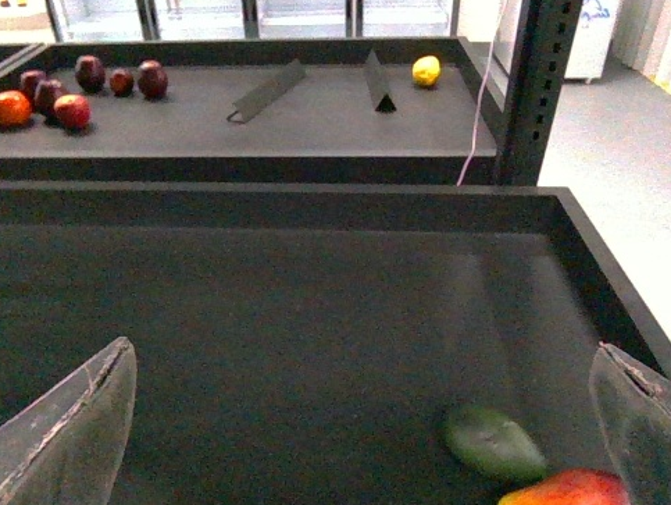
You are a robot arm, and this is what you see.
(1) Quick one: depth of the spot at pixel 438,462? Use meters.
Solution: The camera is 0.532m from the spot at pixel 438,462.
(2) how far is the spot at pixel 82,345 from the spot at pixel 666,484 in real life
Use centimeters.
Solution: Around 67.7cm.
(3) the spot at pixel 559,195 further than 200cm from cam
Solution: no
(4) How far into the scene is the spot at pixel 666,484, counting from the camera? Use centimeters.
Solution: Around 8.4cm.
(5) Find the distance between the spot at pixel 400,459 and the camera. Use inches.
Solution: 21.0in or so.
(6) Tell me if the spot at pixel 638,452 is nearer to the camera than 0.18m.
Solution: yes
